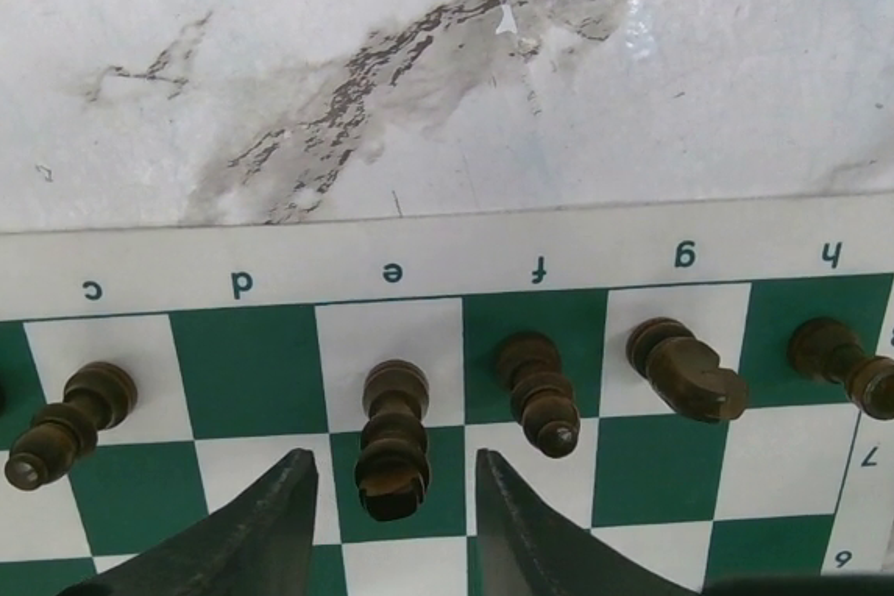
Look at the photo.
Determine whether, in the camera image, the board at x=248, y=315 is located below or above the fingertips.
Above.
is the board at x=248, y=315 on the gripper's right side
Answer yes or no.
No.
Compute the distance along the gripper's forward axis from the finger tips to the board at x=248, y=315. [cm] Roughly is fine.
Roughly 4 centimetres.
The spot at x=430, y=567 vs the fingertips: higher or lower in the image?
Lower.
